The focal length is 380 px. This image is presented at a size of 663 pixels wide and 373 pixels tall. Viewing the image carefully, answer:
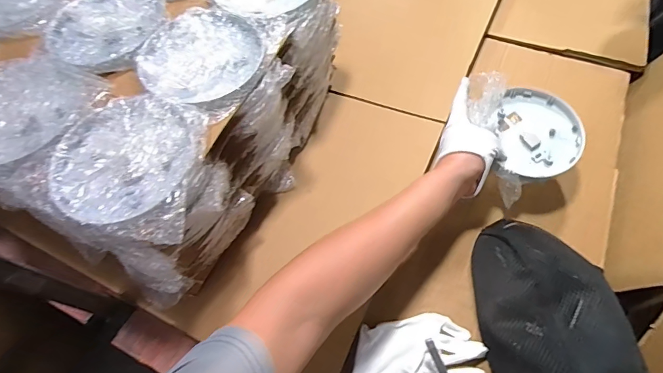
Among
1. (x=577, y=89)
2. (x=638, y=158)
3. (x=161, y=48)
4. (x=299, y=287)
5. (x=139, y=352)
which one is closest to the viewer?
(x=299, y=287)

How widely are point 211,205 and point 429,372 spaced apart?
12.16 inches

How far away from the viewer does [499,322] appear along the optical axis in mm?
429

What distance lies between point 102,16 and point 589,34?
76.2 cm

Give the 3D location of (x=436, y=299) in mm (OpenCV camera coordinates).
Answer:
(133, 143, 485)

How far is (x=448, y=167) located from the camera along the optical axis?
1.435 feet

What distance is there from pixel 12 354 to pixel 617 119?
3.870 ft

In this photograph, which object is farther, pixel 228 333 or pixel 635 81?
pixel 635 81

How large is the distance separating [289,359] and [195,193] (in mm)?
172

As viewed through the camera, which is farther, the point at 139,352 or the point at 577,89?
the point at 577,89

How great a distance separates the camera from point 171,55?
1.390 feet

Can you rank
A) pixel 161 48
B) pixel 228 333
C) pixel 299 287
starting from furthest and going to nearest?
pixel 161 48 > pixel 299 287 > pixel 228 333

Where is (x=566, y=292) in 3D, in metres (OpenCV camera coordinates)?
(0.265, 0.120, 0.430)

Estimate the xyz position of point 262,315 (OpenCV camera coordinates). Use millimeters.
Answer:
(-58, 108, 319)

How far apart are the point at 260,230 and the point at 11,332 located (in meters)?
0.61

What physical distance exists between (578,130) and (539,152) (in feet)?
0.20

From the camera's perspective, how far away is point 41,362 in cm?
80.2

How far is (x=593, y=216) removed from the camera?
527mm

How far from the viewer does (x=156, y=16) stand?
444 millimetres

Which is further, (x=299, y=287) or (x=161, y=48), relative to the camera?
(x=161, y=48)

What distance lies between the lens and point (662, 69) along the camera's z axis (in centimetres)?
61.6

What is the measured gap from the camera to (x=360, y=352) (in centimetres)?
44.7

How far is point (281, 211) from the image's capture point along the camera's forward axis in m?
0.54
